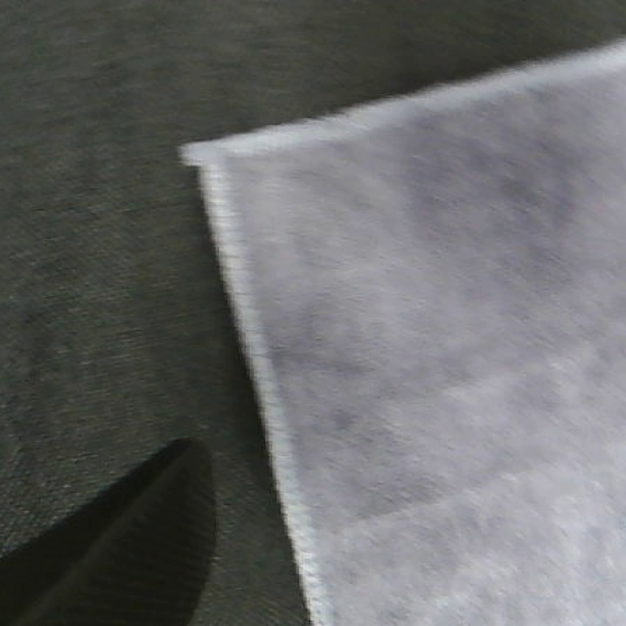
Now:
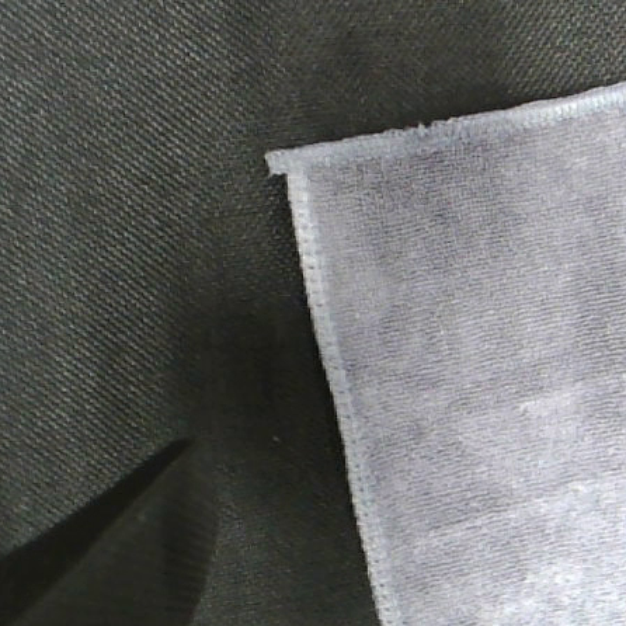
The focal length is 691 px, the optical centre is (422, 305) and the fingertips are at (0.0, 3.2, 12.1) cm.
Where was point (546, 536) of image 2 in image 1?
[479, 528]
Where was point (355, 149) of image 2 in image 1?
[272, 139]
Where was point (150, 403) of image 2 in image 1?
[81, 388]
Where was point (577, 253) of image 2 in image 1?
[501, 239]
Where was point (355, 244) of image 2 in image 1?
[276, 233]
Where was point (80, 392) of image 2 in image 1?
[14, 378]
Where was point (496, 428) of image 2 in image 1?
[425, 417]
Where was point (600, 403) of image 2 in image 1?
[530, 392]
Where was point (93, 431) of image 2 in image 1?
[27, 416]
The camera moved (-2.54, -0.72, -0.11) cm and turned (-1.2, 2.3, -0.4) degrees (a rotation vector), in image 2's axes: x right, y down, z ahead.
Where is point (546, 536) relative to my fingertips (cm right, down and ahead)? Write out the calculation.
In image 1: (479, 528)
Lens distortion: small
With the camera's turn undone = (479, 528) rotated by (1.2, -2.3, 0.4) degrees = (449, 512)
Parallax in x = 449 - 546 = -97 px
Pixels from centre = 449 - 422 = 27 px
Depth = (focal length * move right - pixels from centre * move ahead) / parallax = (691 * (-2.54) - 27 * (-0.11)) / (-97) = (-1755.14 - (-2.97)) / (-97) = -1752.17 / (-97) = 18.1 cm
Right of the camera = (x - centre x) * depth / focal length = (546 - 422) * 18.1 / 691 = 3.2 cm
Down from the camera = (y - centre y) * depth / focal length = (536 - 305) * 18.1 / 691 = 6.1 cm
From the fingertips = (right, down, depth) - fingertips = (3.2, 6.1, 18.1) - (0.0, 3.2, 12.1) = (3.2, 2.9, 6.0) cm
Between the fingers? no
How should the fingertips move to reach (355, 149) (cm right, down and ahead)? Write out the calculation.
In image 1: (272, 139)
Lens distortion: small
With the camera's turn undone = (272, 139) rotated by (1.2, -2.3, 0.4) degrees = (243, 121)
Parallax in x = 243 - 355 = -112 px
Pixels from centre = 243 - 422 = -179 px
Depth = (focal length * move right - pixels from centre * move ahead) / parallax = (691 * (-2.54) - (-179) * (-0.11)) / (-112) = (-1755.14 - 19.69) / (-112) = -1774.83 / (-112) = 15.8 cm
Right of the camera = (x - centre x) * depth / focal length = (355 - 422) * 15.8 / 691 = -1.5 cm
Down from the camera = (y - centre y) * depth / focal length = (149 - 305) * 15.8 / 691 = -3.6 cm
From the fingertips = (right, down, depth) - fingertips = (-1.5, -3.6, 15.8) - (0.0, 3.2, 12.1) = (-1.5, -6.8, 3.7) cm
Between the fingers? no
